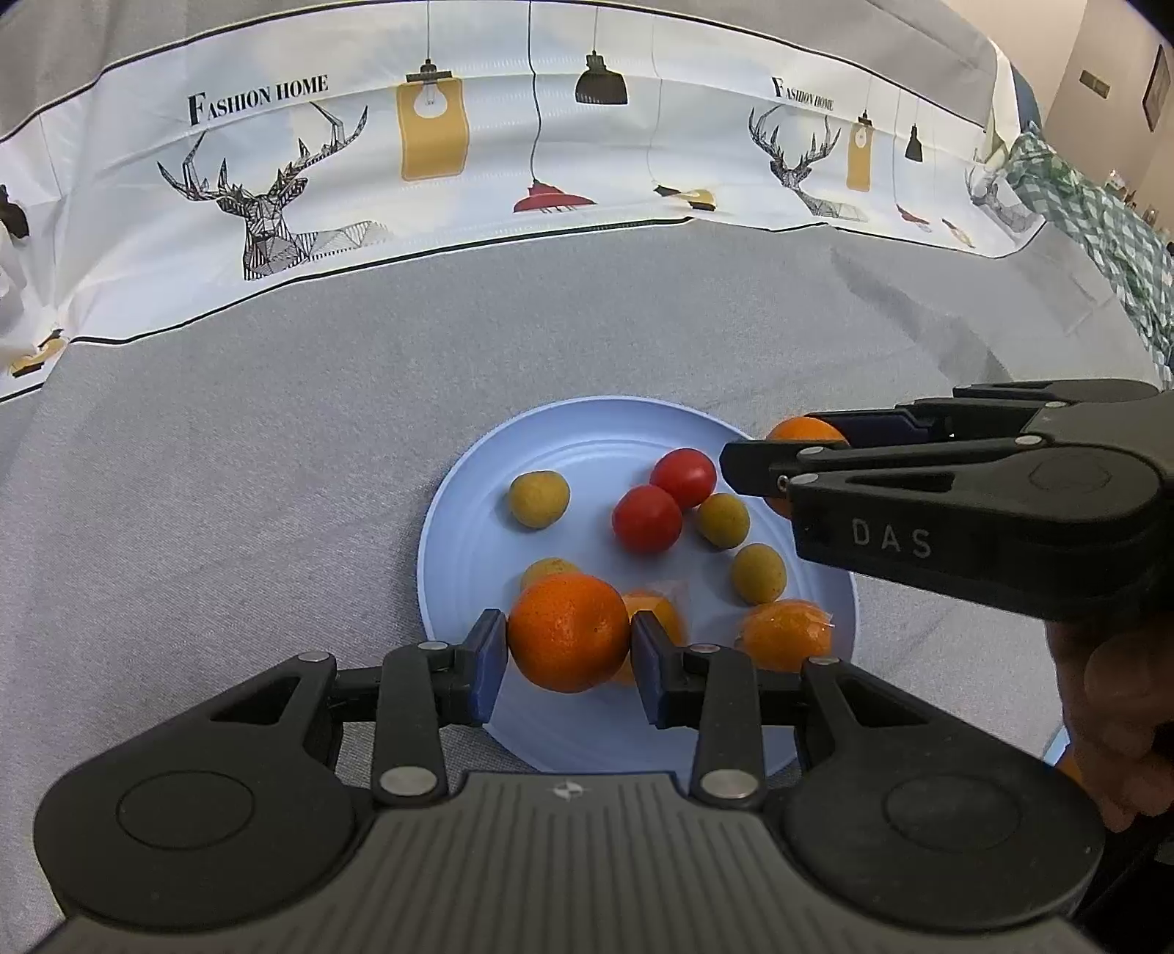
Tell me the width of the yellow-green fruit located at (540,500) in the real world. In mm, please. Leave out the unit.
30

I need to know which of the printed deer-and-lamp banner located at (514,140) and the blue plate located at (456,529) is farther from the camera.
printed deer-and-lamp banner

